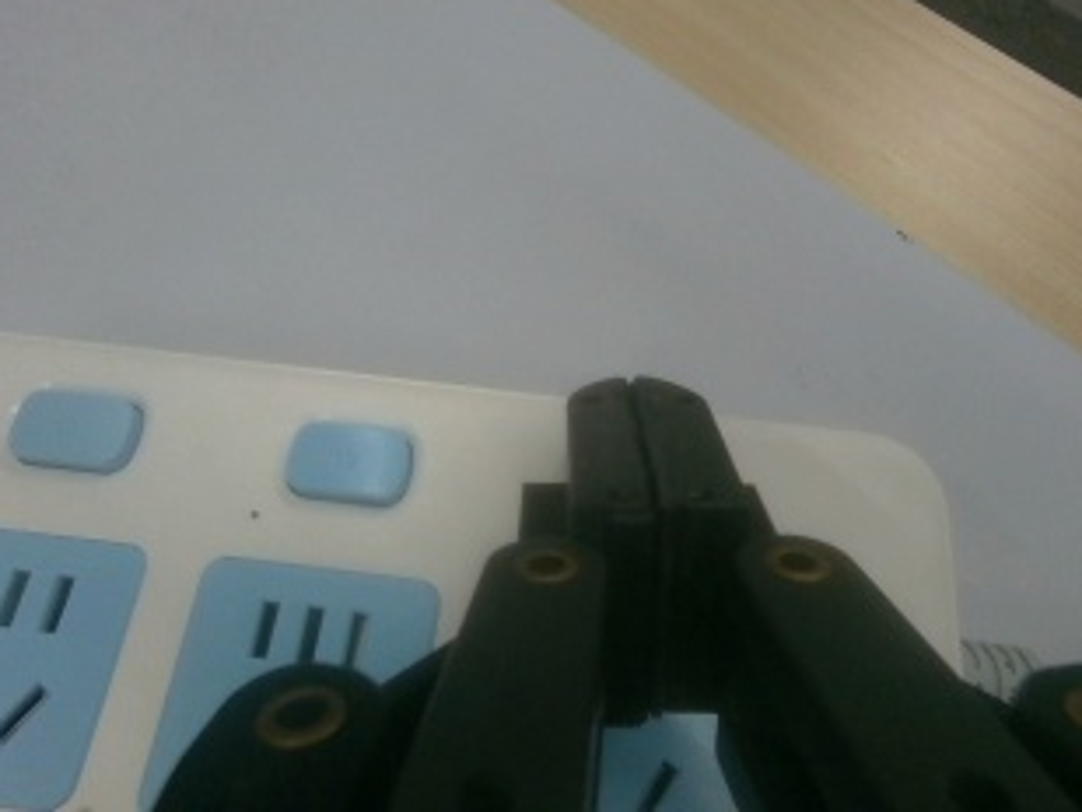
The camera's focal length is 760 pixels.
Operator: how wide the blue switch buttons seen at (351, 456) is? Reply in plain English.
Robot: Probably around 1.2 cm.
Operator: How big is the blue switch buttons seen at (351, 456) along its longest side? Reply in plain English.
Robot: I'd guess 1.8 cm.
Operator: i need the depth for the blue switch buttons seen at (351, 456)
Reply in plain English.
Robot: Approximately 11.5 cm.
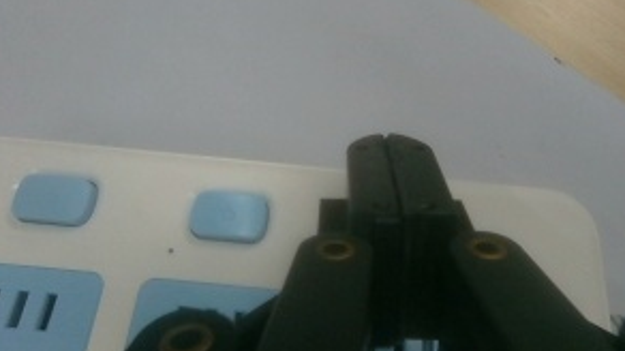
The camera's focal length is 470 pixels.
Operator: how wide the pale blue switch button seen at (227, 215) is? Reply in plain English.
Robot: Probably around 1.2 cm.
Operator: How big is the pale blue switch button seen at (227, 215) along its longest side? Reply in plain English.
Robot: I'd guess 1.9 cm.
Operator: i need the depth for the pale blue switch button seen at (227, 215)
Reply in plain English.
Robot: Approximately 11.2 cm.
